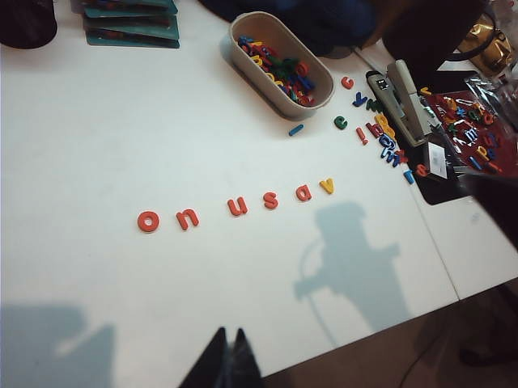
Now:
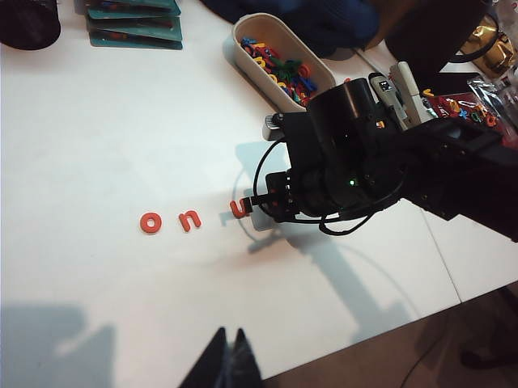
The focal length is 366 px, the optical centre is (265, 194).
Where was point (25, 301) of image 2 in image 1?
[22, 300]
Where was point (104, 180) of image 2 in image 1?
[101, 179]
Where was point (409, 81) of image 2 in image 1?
[406, 79]
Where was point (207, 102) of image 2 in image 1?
[204, 100]
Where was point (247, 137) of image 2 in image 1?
[244, 137]
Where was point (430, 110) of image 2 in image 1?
[427, 108]
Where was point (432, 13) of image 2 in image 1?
[429, 11]
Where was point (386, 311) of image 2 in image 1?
[384, 309]
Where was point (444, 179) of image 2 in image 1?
moved
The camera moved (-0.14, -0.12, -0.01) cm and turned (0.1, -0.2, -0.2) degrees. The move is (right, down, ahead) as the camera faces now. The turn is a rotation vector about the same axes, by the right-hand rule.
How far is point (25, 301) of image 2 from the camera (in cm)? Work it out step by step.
Match in image 1: (22, 300)
Lens distortion: small
Without the rotation = (22, 300) rotated by (-0.1, 0.2, 0.2) degrees = (23, 300)
Disparity in x = 23 - 25 = -2 px, too small to triangulate
Estimated depth ≈ 36.7 cm
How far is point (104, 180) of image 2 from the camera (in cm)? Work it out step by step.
Match in image 1: (101, 179)
Lens distortion: small
Without the rotation = (101, 179) rotated by (-0.1, 0.2, 0.2) degrees = (103, 179)
Disparity in x = 103 - 104 = -1 px, too small to triangulate
Estimated depth ≈ 44.5 cm
